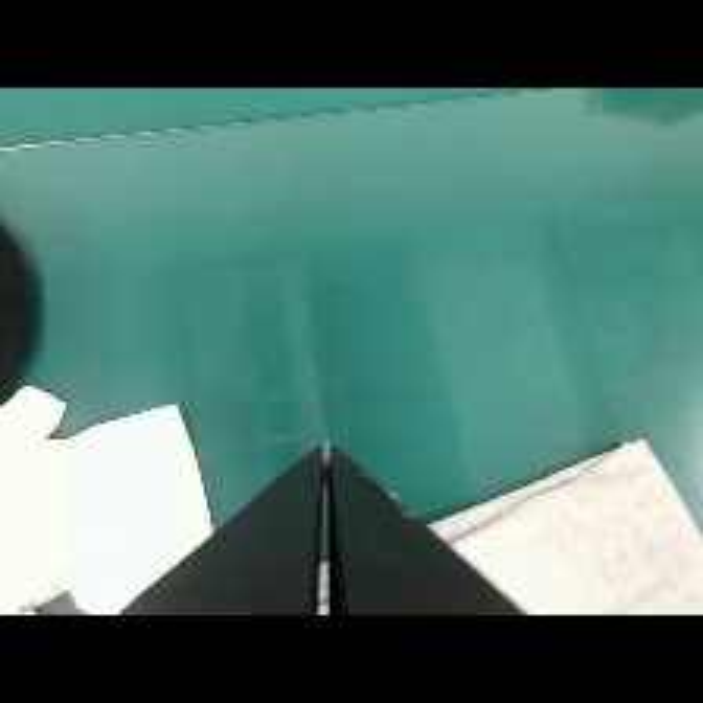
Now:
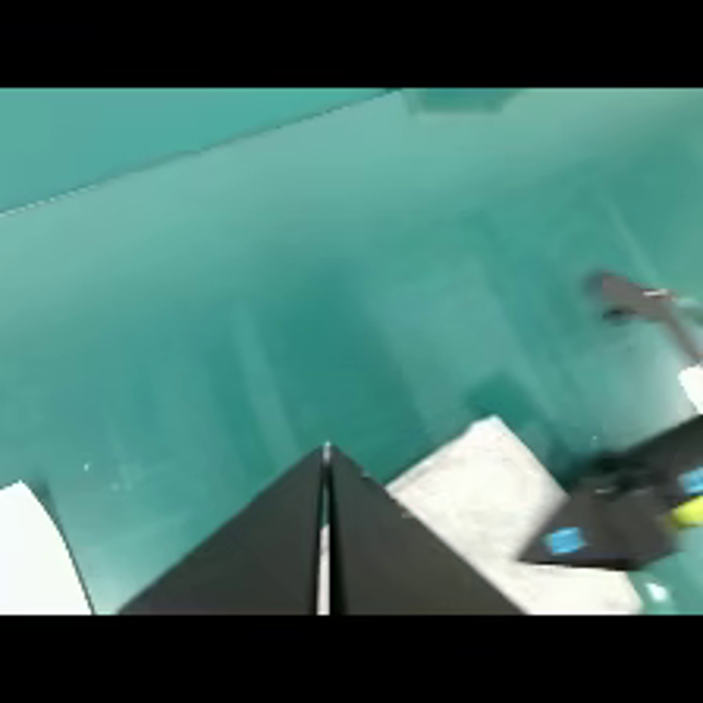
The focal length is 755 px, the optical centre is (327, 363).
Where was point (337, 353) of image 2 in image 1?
[494, 340]
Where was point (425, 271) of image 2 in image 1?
[593, 275]
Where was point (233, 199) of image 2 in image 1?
[413, 163]
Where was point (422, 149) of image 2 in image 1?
[608, 148]
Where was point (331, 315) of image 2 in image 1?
[493, 301]
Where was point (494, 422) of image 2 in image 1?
[641, 443]
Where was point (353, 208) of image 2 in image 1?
[530, 196]
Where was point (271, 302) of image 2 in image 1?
[436, 276]
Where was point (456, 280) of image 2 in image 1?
[623, 291]
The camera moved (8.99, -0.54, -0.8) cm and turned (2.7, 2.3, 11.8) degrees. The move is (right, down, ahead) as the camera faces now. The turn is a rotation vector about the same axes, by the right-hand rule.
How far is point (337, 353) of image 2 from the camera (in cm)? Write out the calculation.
Match in image 1: (494, 340)
Lens distortion: small
Without the rotation = (494, 340) rotated by (-2.7, -2.3, -11.8) degrees = (458, 345)
Parallax in x = 458 - 337 = 121 px
Pixels from centre = 458 - 327 = 131 px
Depth = (focal length × move right - pixels from centre × move ahead) / parallax = (755 × 8.99 - 131 × (-0.8)) / 121 = (6787.45 - (-104.8)) / 121 = 6892.25 / 121 = 57.0 cm
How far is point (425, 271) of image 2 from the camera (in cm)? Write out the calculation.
Match in image 1: (593, 275)
Lens distortion: small
Without the rotation = (593, 275) rotated by (-2.7, -2.3, -11.8) degrees = (539, 263)
Parallax in x = 539 - 425 = 114 px
Pixels from centre = 539 - 327 = 212 px
Depth = (focal length × move right - pixels from centre × move ahead) / parallax = (755 × 8.99 - 212 × (-0.8)) / 114 = (6787.45 - (-169.6)) / 114 = 6957.05 / 114 = 61.0 cm
